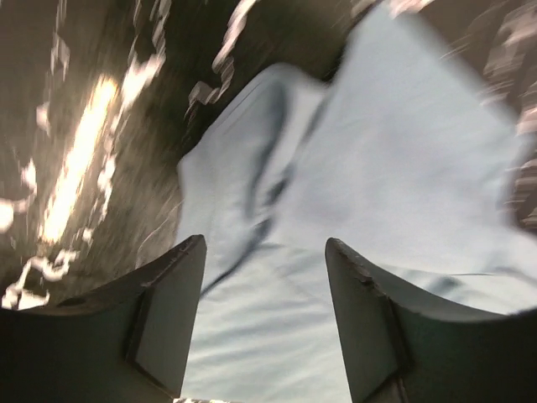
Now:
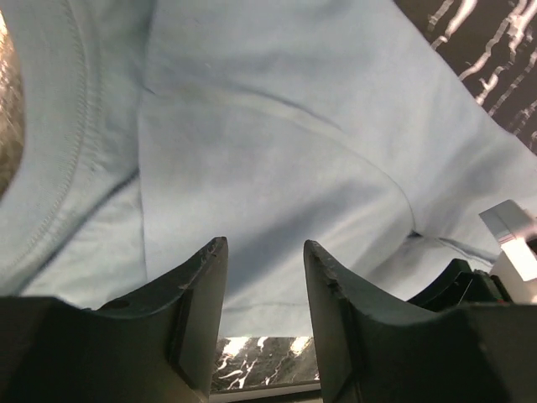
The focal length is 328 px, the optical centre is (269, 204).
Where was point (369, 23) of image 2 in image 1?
[386, 173]
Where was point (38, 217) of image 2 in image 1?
hidden
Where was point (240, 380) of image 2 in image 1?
out of view
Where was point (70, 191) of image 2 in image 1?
hidden
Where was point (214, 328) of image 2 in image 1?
on the gripper
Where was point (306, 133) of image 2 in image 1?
hidden
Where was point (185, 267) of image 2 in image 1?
on the gripper
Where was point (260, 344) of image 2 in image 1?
out of view
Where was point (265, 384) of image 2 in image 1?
out of view
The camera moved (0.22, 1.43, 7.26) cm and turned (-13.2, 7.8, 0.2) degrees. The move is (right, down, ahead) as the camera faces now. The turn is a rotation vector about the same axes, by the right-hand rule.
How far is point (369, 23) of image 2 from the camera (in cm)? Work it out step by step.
In image 1: (386, 173)
Lens distortion: small
Corrected for the turn = (386, 173) rotated by (13.2, -7.8, -0.2) degrees = (342, 96)
Disparity in y = 96 - 23 = 73 px
Pixels from centre = 96 - 204 = -108 px
Depth = (focal length · move down - pixels from centre · move ahead) / disparity = (328 · 1.43 - (-108) · 7.26) / 73 = (469.04 - (-784.08)) / 73 = 1253.12 / 73 = 17.2 cm
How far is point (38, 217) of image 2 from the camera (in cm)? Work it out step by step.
In image 1: hidden, so can't triangulate
Depth ≈ 15.7 cm
